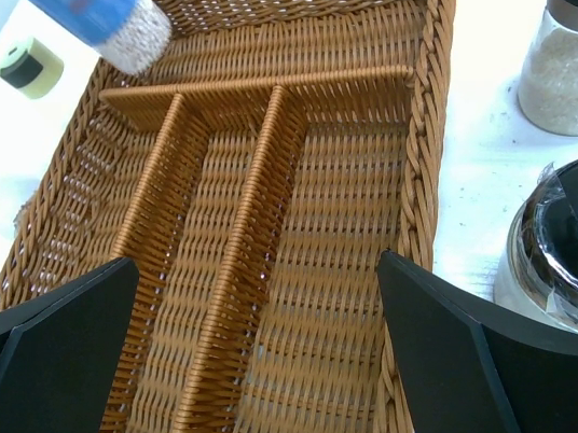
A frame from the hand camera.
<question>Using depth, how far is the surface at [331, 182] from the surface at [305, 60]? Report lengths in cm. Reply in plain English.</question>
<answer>The real-world distance between the surface at [331, 182] and the surface at [305, 60] is approximately 11.6 centimetres.</answer>
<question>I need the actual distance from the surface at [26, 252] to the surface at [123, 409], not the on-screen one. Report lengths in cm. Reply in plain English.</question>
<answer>The distance of the surface at [26, 252] from the surface at [123, 409] is about 13.6 centimetres.</answer>
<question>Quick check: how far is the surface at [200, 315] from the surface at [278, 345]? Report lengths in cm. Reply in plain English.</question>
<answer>Between the surface at [200, 315] and the surface at [278, 345], the distance is 6.2 centimetres.</answer>
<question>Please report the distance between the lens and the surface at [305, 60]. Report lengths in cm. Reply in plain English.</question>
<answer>The surface at [305, 60] lies at roughly 34.4 centimetres from the camera.</answer>
